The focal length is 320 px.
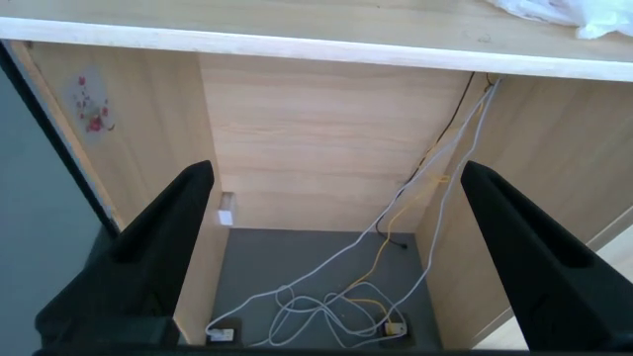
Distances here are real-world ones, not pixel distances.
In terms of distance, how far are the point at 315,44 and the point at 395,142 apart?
75.6 centimetres

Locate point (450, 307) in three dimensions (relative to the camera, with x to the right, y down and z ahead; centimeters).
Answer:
(43.1, 38.5, 104.0)

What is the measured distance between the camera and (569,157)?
625mm

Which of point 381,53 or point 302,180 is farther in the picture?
point 302,180

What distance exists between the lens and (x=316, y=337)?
42.04 inches

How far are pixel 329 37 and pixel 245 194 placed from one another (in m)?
0.920

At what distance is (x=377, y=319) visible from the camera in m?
1.115

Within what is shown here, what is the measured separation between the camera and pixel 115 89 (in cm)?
46.7

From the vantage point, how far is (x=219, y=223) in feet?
3.601

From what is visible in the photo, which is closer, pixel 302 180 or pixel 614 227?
pixel 614 227

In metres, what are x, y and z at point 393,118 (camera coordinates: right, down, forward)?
(0.224, -0.199, 0.941)

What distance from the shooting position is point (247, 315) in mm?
1087

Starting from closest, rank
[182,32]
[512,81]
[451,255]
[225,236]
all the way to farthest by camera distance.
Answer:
[182,32] < [512,81] < [451,255] < [225,236]

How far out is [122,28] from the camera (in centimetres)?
27.9

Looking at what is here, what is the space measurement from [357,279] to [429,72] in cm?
73.7

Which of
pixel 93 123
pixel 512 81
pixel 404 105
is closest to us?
pixel 93 123

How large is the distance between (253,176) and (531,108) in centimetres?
80.2

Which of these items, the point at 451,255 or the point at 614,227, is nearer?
the point at 614,227

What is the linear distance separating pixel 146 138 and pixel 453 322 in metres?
1.004

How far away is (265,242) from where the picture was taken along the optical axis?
49.17 inches

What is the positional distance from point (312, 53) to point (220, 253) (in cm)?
97.1

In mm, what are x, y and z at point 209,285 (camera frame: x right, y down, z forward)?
(-340, 314, 1036)

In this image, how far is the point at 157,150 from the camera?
2.024ft
